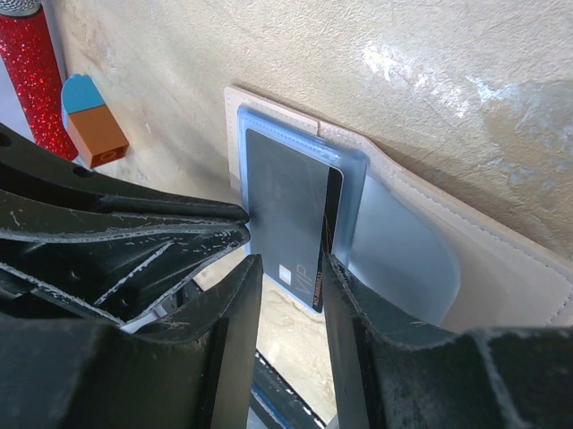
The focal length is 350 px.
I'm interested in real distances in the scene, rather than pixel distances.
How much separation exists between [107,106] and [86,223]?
0.631 feet

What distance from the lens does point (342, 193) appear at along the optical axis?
0.135 meters

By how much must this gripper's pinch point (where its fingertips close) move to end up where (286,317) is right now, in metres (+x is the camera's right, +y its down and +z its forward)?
(-0.003, 0.049, 0.091)

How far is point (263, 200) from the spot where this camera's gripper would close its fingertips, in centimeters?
3.7

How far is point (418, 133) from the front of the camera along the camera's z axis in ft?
0.376

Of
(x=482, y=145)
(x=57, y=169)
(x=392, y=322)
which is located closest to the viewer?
(x=392, y=322)

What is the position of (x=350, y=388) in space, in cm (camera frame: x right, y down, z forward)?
(1.2, 3.7, 7.6)

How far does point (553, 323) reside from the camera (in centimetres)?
11.1

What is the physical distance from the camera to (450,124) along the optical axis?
0.348ft

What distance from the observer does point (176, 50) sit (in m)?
0.188

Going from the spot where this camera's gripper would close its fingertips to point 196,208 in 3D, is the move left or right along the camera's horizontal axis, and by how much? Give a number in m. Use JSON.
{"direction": "left", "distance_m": 0.046}

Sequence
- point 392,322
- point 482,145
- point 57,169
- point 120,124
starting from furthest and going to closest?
point 120,124 → point 57,169 → point 482,145 → point 392,322

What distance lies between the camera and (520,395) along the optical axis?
3.0 centimetres

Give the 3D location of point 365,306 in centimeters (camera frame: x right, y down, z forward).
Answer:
(1.8, 2.2, 8.8)

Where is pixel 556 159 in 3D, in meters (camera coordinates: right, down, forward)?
(0.069, -0.016, 0.091)

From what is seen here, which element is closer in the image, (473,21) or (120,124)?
(473,21)

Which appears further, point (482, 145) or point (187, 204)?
point (187, 204)

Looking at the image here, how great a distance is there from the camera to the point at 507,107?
3.69 inches

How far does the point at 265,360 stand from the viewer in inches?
11.94

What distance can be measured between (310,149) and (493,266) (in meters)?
0.077

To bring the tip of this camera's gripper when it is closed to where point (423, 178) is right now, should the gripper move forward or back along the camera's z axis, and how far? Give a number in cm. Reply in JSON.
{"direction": "back", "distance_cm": 2.9}

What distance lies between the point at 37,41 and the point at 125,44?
0.121 m

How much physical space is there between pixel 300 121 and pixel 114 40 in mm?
174

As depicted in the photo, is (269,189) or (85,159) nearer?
(269,189)

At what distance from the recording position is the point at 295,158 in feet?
0.471

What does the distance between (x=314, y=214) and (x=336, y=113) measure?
42 mm

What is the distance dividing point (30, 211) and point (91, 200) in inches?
0.96
